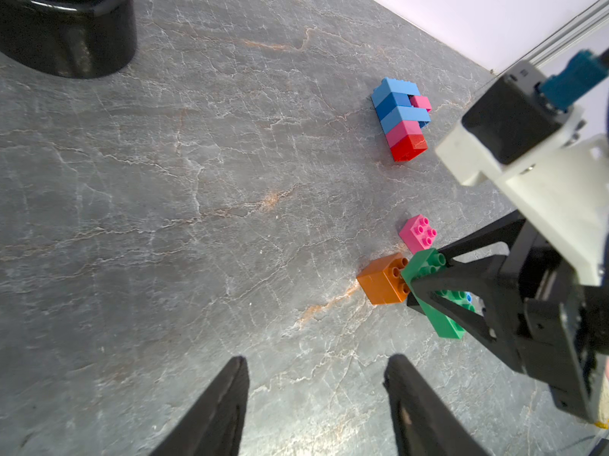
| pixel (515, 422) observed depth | 31 centimetres. |
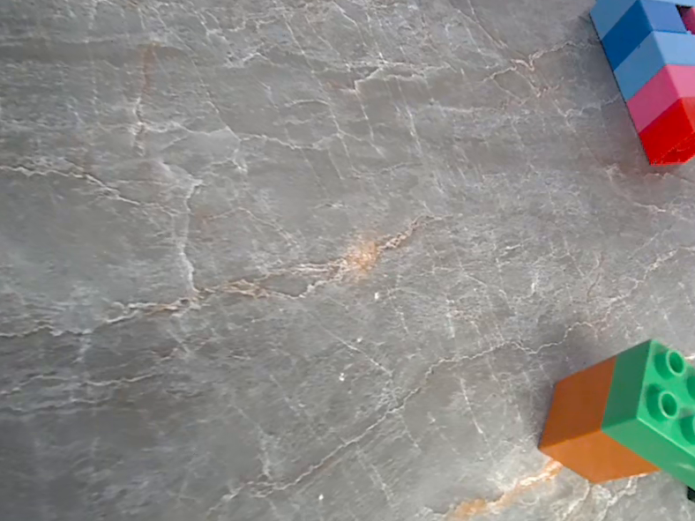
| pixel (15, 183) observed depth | 21 centimetres. |
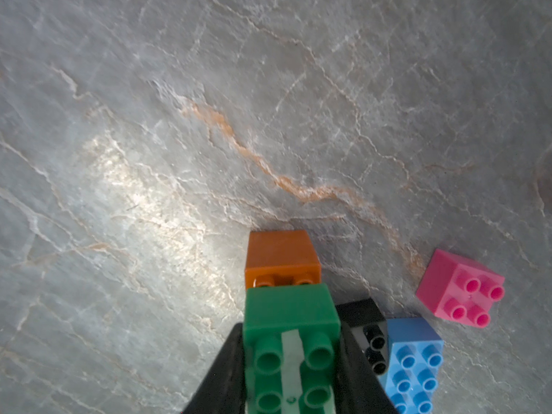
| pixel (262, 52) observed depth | 11 centimetres. |
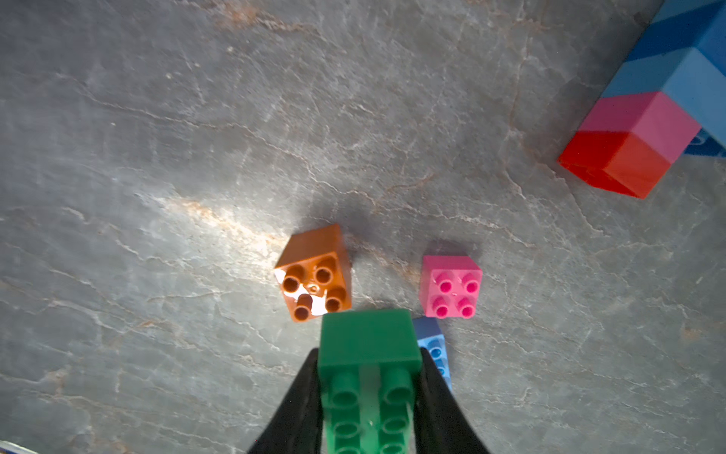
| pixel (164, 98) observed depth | 13 centimetres. |
